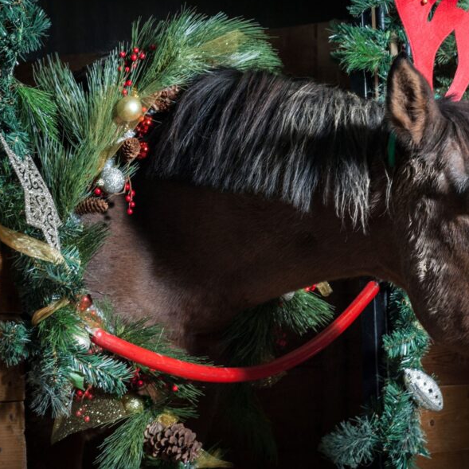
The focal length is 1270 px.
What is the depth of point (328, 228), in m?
2.909
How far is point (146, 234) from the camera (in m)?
3.072
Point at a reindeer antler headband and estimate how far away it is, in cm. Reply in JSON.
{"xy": [451, 20], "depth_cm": 307.1}
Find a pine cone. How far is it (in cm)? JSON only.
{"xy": [171, 442], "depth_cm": 293.8}
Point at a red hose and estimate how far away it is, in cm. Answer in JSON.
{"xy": [238, 372], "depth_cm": 307.1}
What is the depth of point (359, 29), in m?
3.339
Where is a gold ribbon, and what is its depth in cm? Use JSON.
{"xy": [29, 244], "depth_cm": 279.0}
